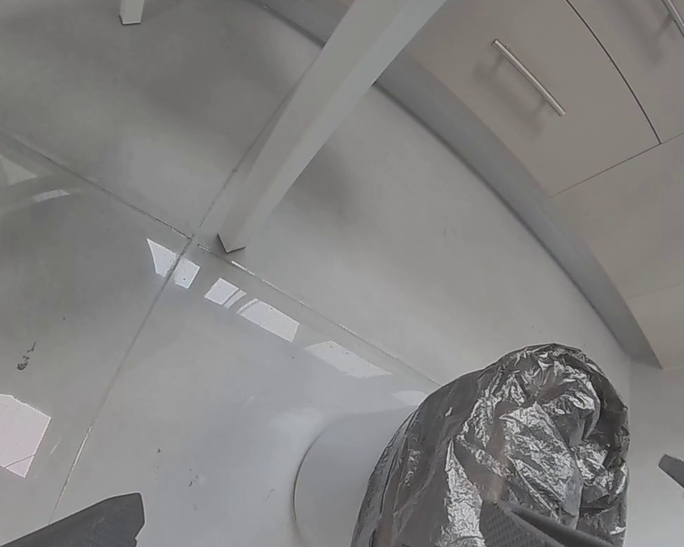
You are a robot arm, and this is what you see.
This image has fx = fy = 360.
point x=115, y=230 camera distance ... 12.4 inches
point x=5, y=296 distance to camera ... 9.4 inches
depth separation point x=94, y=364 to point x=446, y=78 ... 10.7 inches
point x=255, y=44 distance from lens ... 20.1 inches
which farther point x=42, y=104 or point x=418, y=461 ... Point x=42, y=104
